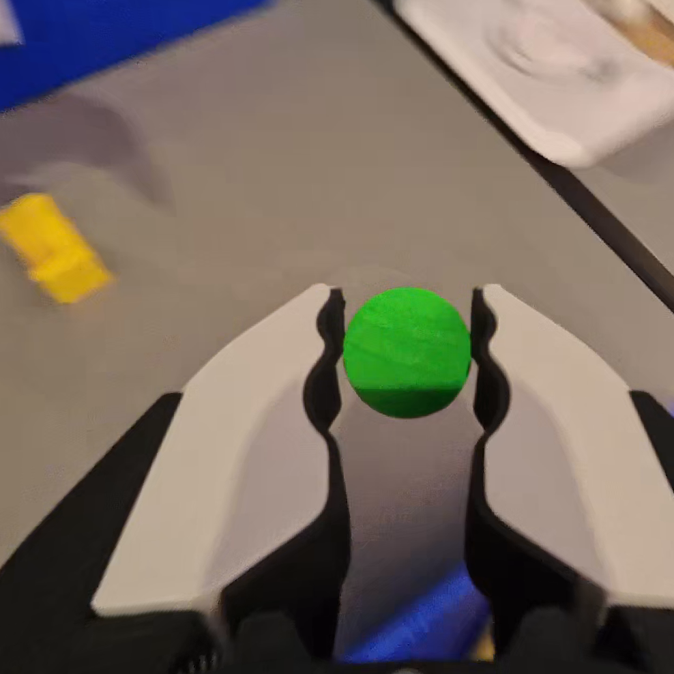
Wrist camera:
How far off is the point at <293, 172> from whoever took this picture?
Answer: 408 mm.
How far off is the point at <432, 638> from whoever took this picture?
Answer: 272 mm.
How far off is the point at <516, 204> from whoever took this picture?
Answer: 389 mm.
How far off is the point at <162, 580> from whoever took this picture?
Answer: 69 mm.
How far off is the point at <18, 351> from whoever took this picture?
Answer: 362 mm.
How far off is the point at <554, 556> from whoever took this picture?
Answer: 65 mm.
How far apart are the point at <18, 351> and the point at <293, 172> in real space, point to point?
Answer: 209 mm.
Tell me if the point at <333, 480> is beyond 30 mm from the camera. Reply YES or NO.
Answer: YES.
